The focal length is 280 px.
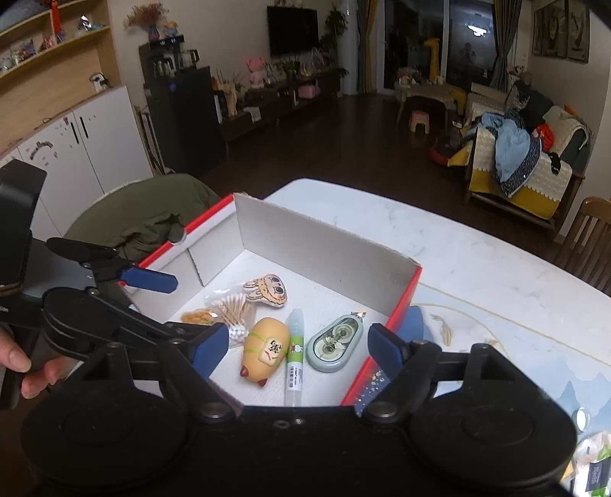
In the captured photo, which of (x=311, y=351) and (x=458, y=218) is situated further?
(x=458, y=218)

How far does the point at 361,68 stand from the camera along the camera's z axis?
3722mm

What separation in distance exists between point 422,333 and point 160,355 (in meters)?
0.342

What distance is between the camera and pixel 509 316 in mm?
341

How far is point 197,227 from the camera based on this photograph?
36.4 cm

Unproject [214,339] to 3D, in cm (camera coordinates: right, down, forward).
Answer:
(-3.6, 3.3, 11.4)

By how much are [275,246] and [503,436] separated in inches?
15.47

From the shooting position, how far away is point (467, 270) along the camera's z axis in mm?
412

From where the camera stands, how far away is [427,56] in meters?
3.216

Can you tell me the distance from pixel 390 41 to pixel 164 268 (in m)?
4.887

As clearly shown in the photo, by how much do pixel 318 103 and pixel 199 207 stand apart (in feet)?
11.679

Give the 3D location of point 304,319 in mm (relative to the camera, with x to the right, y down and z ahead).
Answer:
(5, 76, 372)

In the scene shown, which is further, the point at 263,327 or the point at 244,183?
the point at 244,183

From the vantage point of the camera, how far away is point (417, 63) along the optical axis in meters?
3.392

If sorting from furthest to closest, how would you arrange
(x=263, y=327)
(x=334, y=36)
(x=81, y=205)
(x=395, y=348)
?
(x=334, y=36) → (x=81, y=205) → (x=263, y=327) → (x=395, y=348)

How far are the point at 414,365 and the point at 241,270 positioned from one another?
0.386 m

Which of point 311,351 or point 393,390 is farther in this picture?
point 311,351

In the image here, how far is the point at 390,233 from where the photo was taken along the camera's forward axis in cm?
48.6

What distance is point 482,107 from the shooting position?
5.995ft

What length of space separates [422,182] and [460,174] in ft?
1.422

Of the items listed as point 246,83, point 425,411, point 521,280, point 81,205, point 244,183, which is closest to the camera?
point 425,411

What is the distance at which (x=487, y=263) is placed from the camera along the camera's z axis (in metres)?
0.419

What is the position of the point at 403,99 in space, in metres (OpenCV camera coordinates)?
(1.123, -1.773, 2.608)
